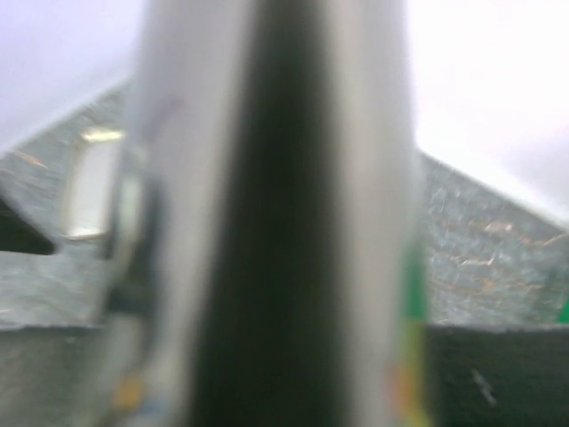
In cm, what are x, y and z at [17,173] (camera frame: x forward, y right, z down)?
(48.4, -37.4, -5.7)

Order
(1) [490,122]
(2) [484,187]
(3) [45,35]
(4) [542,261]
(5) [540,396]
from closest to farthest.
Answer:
(5) [540,396] < (4) [542,261] < (1) [490,122] < (2) [484,187] < (3) [45,35]

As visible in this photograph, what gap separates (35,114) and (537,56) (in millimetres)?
722

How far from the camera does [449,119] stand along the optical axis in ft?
1.58

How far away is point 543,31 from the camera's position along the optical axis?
0.35 metres

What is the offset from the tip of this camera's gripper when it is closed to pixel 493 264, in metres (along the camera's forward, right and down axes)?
(0.263, 0.254, 0.040)

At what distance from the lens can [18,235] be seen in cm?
27.8

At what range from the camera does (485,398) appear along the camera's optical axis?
0.03 metres

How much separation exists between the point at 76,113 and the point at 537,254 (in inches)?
27.08

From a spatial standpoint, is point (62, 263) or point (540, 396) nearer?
point (540, 396)

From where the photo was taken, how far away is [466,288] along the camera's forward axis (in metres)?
0.40

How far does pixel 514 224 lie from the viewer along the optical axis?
0.44 metres

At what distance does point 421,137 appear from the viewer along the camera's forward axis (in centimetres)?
51.9

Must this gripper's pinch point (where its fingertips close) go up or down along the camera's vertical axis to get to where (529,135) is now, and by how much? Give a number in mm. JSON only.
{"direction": "up", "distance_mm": 118}

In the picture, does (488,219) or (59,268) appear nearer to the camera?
(59,268)

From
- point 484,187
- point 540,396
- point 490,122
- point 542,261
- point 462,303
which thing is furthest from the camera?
point 484,187

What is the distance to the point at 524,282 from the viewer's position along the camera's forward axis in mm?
401

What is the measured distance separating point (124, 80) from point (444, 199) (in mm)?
551

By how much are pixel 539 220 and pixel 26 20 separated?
0.77m

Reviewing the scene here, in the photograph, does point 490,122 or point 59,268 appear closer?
point 59,268

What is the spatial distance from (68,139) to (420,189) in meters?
0.52

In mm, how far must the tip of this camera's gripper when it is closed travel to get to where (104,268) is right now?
335

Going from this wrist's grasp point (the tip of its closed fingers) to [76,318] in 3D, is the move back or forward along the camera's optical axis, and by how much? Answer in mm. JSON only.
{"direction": "forward", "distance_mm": 226}

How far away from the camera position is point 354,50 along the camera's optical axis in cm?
30.4

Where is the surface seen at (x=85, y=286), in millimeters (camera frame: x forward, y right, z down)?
(395, -226, 83)

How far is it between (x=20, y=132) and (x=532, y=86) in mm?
743

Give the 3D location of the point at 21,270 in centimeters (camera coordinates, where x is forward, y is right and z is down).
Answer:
(40.4, -30.7, 6.7)
